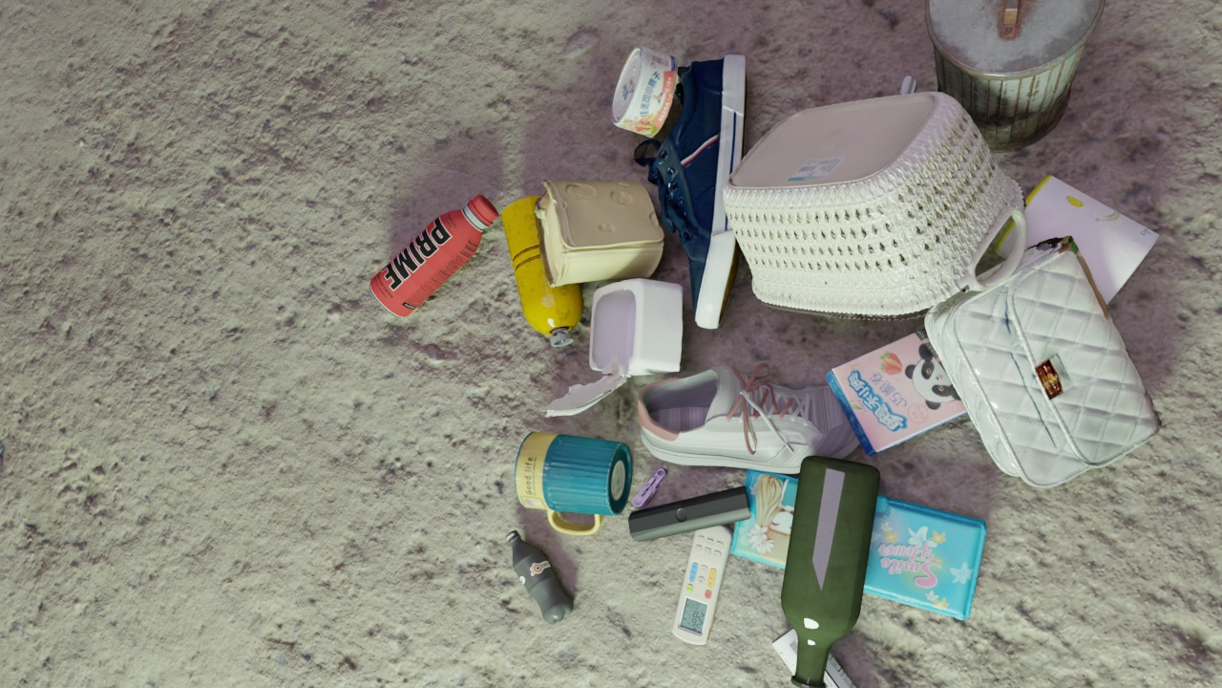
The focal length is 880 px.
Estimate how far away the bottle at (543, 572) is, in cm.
96.4
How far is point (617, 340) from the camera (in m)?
0.861
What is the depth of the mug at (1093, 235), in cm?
78.8
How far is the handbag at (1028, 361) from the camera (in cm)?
75.4
